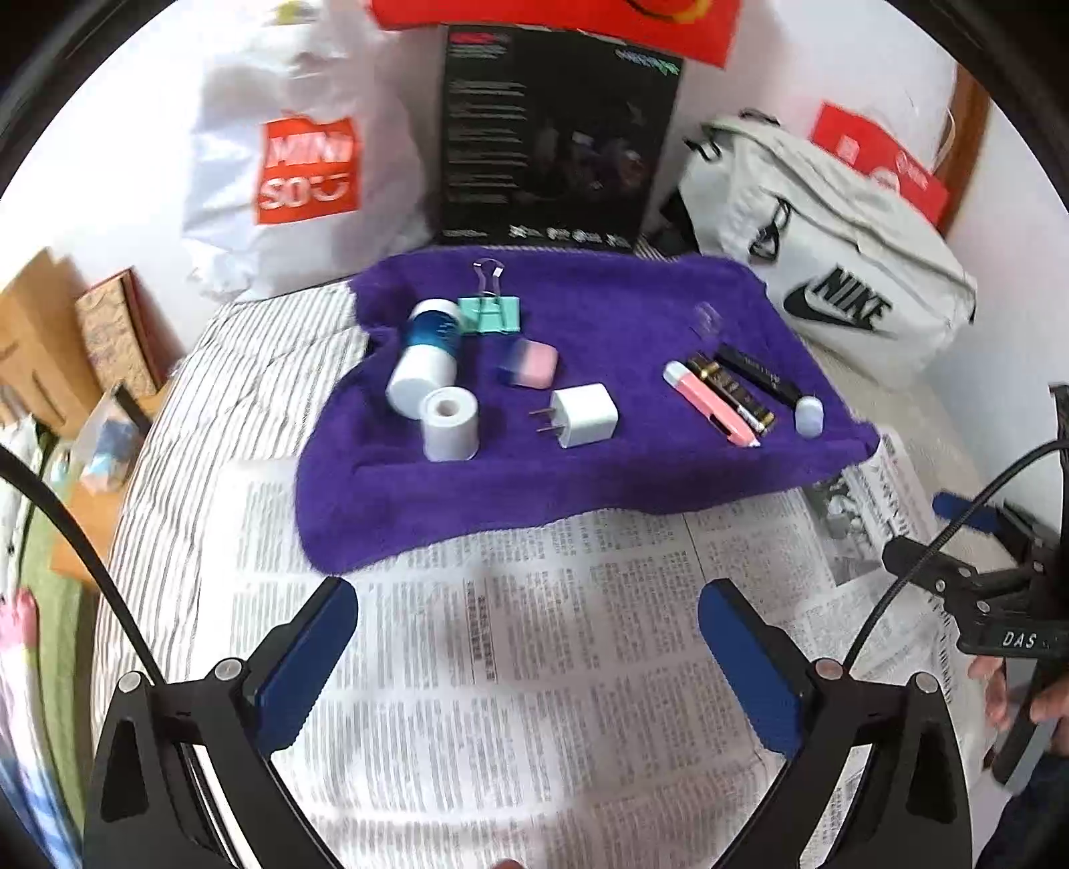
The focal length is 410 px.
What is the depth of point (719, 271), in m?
0.325
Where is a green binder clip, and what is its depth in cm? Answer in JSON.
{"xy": [488, 312], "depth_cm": 27.5}
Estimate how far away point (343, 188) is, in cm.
23.0
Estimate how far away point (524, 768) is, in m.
0.137
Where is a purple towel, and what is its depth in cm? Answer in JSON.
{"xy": [618, 318], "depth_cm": 30.9}
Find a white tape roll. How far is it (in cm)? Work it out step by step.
Position in the image: (451, 412)
Edge pixels: (421, 424), (477, 424)
Apparent size = 477 - 421 = 56 px
Real size ≈ 2.8 cm
Depth = focal length × real size / apparent size = 410 × 2.8 / 56 = 20.5 cm
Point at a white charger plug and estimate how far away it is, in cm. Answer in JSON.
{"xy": [584, 414], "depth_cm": 21.5}
